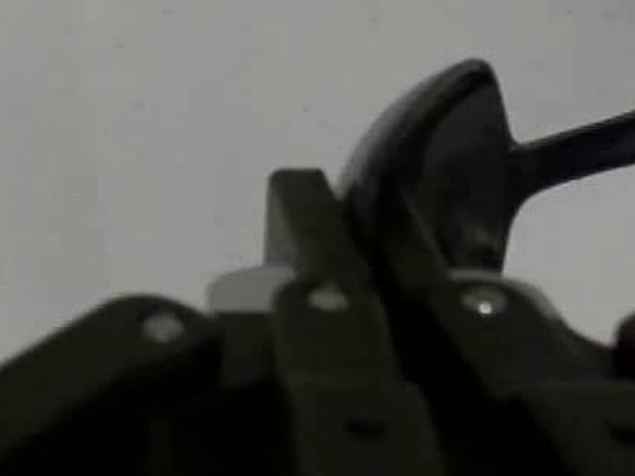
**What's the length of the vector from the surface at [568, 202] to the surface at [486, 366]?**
They're about 26.5cm apart.

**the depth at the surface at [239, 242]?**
36.5cm, roughly.

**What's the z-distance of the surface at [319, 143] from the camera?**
Estimated at 34.8cm.

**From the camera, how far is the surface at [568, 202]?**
37.8cm, roughly.

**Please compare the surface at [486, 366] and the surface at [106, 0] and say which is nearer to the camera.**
Going with the surface at [486, 366].

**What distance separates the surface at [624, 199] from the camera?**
Estimated at 38.2cm.

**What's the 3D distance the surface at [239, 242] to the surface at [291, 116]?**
About 4.7cm, straight-line.

